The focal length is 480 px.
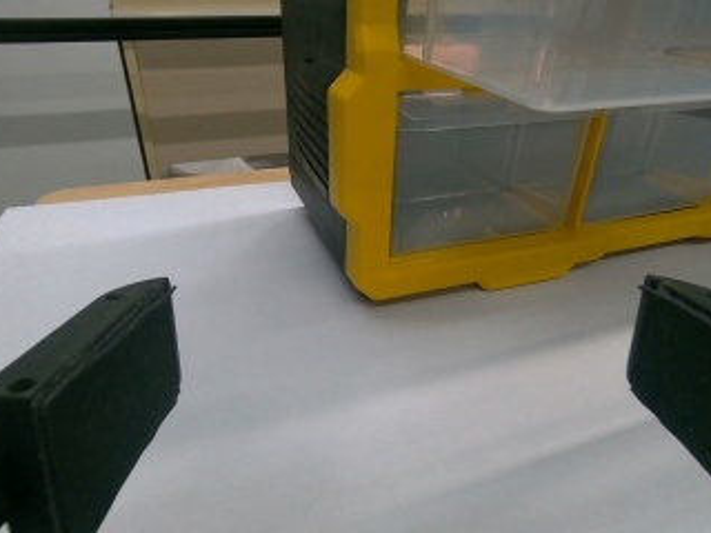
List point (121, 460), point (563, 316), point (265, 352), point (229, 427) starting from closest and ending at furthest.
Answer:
1. point (121, 460)
2. point (229, 427)
3. point (265, 352)
4. point (563, 316)

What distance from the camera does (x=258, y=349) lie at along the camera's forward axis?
22.1 cm

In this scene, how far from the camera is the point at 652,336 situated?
0.09 m

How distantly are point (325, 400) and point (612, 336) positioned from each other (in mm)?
144

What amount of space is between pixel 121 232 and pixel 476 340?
0.802 ft

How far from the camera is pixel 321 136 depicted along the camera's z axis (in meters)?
0.24

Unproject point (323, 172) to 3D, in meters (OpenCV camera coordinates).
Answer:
(-0.017, -0.050, 0.256)

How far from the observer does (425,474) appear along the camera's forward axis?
165mm

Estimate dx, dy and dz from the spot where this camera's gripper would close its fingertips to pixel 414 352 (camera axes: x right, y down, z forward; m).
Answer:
(0.019, 0.032, 0.109)

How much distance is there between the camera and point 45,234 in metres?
0.32

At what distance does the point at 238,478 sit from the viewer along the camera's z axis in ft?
0.53

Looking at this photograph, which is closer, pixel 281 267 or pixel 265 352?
pixel 265 352

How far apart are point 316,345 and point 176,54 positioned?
124.2cm

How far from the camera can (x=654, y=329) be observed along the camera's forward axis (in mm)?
89

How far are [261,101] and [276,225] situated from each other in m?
1.13

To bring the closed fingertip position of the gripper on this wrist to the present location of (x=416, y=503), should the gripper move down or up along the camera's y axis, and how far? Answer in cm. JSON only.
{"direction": "down", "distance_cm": 6.9}

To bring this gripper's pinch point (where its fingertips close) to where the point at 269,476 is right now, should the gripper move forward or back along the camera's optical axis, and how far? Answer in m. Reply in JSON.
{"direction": "forward", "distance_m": 0.050}

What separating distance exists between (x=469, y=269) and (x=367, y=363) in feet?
0.26

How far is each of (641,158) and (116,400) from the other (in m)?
0.30

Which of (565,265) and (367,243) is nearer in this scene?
(367,243)

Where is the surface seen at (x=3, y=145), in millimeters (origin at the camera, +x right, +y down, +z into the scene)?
(-869, -299, 1169)

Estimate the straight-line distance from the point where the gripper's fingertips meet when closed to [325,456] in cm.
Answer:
8.5

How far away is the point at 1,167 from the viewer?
3.891 ft

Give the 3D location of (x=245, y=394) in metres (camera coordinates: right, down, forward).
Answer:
(-0.045, 0.052, 0.197)

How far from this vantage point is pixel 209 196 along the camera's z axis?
15.08 inches

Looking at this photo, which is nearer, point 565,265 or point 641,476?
point 641,476

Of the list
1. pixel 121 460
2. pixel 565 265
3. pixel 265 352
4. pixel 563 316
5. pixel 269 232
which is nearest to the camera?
pixel 121 460
